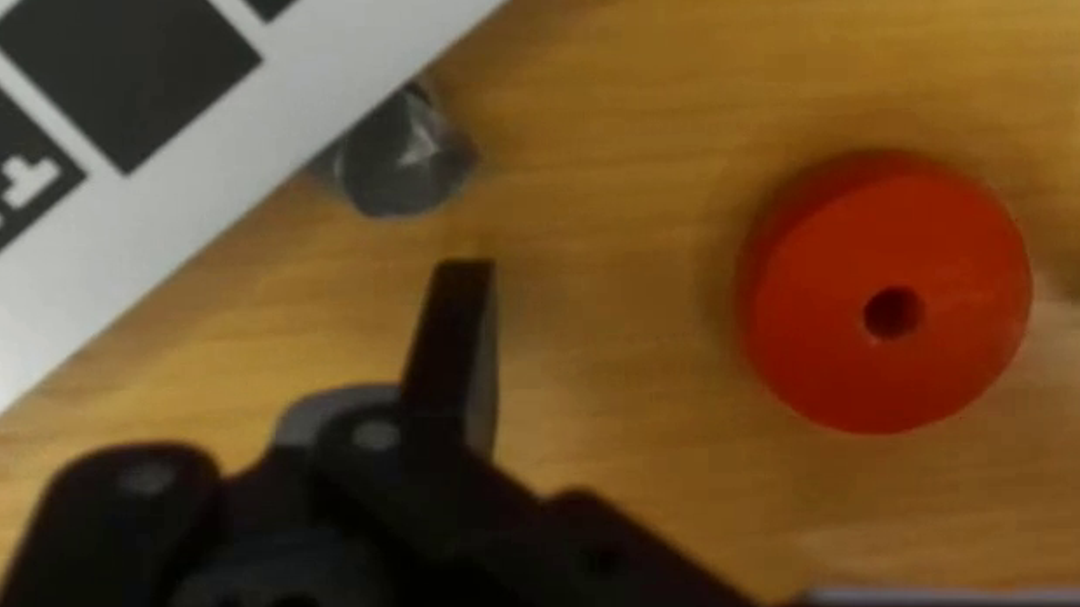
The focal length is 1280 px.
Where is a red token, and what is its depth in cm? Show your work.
Position in the image: (878, 283)
Edges: (735, 293), (1032, 293)
Size in pixels = 1032 - 735 = 297 px
Physical size ≈ 3.7 cm
Distance = focal length · physical size / size in pixels = 1280 · 3.7 / 297 = 15.9 cm
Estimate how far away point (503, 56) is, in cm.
15.4
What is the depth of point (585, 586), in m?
0.088
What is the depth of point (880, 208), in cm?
15.4
